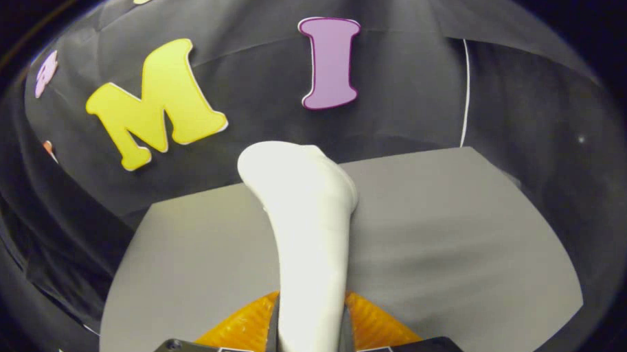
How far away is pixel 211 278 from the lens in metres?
0.166

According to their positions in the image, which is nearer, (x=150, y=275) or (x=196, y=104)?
(x=150, y=275)

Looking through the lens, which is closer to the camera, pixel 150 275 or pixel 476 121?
pixel 150 275

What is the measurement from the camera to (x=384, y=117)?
559 millimetres

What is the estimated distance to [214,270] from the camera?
0.174 metres

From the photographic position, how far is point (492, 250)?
134mm

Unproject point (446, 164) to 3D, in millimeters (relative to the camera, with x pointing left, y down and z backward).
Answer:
(-175, -24, -254)

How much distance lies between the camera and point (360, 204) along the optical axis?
22.1cm

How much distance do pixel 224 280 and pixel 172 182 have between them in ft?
1.791

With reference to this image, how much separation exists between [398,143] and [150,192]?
2.606 ft

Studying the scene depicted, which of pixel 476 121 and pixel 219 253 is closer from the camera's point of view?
pixel 219 253

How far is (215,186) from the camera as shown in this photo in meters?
0.613

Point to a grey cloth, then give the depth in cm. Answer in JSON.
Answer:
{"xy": [456, 243], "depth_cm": 15.2}

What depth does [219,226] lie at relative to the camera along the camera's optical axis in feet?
0.738

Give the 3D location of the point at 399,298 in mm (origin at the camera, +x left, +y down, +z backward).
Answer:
(-62, 96, -123)

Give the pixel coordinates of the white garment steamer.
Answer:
[309,243]

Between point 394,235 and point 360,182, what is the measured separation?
0.310 ft

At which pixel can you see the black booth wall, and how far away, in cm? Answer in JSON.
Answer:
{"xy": [415, 78], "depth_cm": 47.4}

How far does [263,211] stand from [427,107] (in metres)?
0.536

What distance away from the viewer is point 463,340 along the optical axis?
0.077 metres
